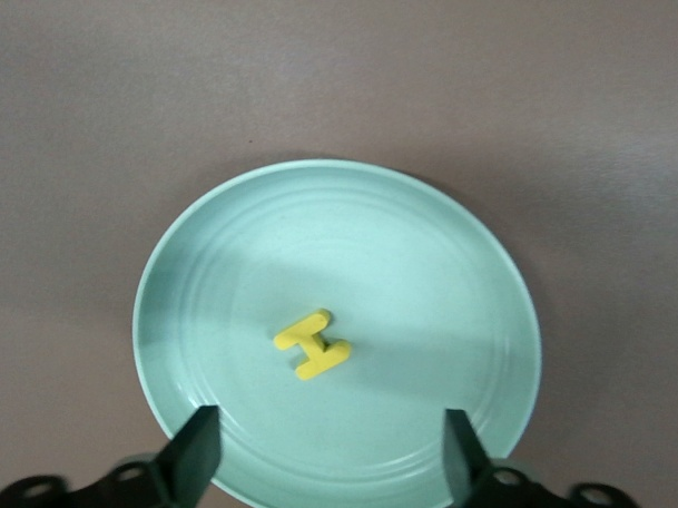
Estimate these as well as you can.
> Vertical misalignment, gripper frame, to the mint green plate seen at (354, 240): how much and which way? Report lengths in mm. Roughly is fine.
About 73 mm up.
> Looking at the image, how far left or right of the fingertips is the mint green plate? Report lengths in mm. Roughly is fine.
For the mint green plate: 8 mm right.
> What is the projected distance from the fingertips to the mint green plate along the approach direction? Report lengths in mm. Roughly is fine.
54 mm ahead.
